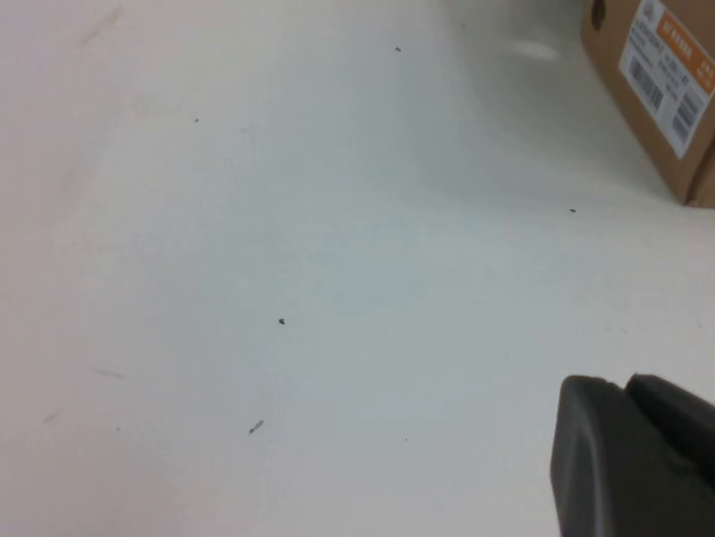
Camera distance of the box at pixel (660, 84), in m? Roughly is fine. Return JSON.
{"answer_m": 0.40}
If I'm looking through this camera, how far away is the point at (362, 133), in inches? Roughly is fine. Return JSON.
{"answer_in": 15}
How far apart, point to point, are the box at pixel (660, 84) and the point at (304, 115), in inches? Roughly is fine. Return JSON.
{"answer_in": 8}
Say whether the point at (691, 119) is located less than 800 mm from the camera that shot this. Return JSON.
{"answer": true}
